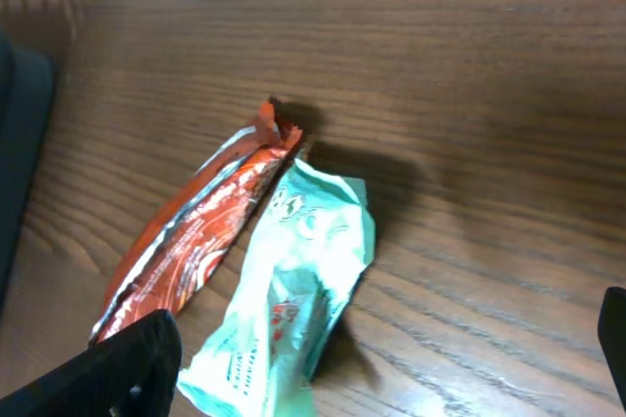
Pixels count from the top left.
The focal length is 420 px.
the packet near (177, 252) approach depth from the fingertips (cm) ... 10.3
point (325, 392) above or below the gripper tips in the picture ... below
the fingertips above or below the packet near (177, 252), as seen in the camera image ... below
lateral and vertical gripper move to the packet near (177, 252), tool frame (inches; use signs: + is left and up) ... [4.0, -1.8]
